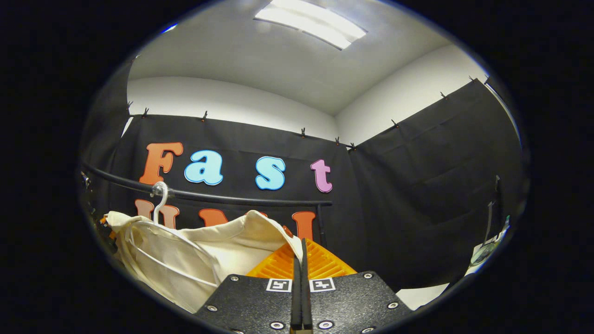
### Work out how far the point at [369, 168] is from the camera's viewpoint. Answer in m. No need to be exact.
1.3 metres

### Tell me the distance from the viewpoint to the point at [285, 123]. Answer in m. No need to be exact.
1.9 metres

### Using depth, how far is the point at [369, 168] from the point at [388, 138] (m)? No need to be exact.
0.4 metres

### Estimate the camera's range to the point at [388, 138]. Answer in m. No need to be exact.
1.2 metres

### Any idea how far the point at [247, 176] is from the point at [285, 123] (m)? No need to be exact.
1.3 metres

